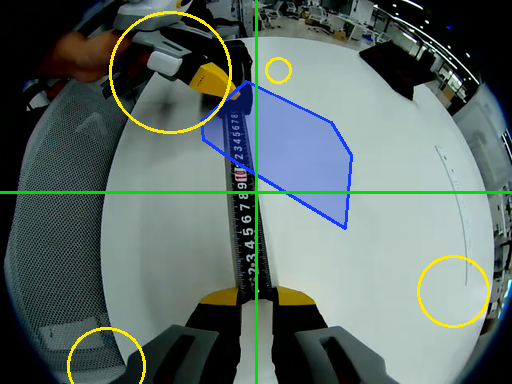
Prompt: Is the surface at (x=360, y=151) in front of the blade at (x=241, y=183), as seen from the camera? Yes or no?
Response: No

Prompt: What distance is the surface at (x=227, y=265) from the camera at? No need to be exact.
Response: 13 centimeters

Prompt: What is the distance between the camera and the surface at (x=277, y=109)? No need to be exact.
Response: 18 centimeters

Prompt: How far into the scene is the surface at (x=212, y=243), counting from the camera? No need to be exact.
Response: 14 centimeters

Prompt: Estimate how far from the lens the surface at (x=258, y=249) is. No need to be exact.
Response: 12 centimeters

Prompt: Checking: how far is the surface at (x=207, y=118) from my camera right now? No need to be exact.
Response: 18 centimeters

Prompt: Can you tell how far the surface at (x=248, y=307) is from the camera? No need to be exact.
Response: 12 centimeters

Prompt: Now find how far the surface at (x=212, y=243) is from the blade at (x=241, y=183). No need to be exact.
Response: 6 centimeters

